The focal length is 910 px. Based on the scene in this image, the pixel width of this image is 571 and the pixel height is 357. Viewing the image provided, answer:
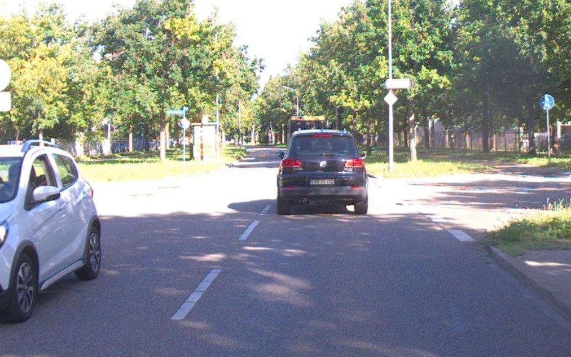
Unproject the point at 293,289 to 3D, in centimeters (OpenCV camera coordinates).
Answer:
(8, 110, 957)

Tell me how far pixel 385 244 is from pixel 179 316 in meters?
5.59

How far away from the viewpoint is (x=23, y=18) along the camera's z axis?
179ft

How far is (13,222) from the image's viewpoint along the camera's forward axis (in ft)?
27.8

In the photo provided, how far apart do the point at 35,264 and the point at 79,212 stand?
1.45m

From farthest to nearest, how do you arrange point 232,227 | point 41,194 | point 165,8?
point 165,8, point 232,227, point 41,194

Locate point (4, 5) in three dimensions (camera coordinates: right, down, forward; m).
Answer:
(-16.72, -9.86, 55.37)

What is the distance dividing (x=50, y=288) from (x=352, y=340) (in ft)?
10.2

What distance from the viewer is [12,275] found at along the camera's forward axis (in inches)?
328

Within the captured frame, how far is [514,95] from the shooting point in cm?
5299

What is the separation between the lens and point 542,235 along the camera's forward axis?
12.7 meters

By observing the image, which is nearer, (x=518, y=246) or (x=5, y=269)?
(x=5, y=269)

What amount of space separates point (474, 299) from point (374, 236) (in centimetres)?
541

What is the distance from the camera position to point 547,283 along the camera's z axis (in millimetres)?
9282

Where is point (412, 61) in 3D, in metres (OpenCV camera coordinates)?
(6.14, -5.35, 43.49)

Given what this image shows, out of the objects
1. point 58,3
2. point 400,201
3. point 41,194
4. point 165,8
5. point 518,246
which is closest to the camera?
point 41,194

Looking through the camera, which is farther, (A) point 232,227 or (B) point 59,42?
(B) point 59,42

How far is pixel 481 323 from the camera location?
7.81 m

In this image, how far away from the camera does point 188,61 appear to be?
1993 inches

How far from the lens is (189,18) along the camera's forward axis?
48.2m

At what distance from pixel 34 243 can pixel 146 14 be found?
4157 cm

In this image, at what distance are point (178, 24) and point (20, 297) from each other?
131 ft

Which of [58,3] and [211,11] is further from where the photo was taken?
[58,3]
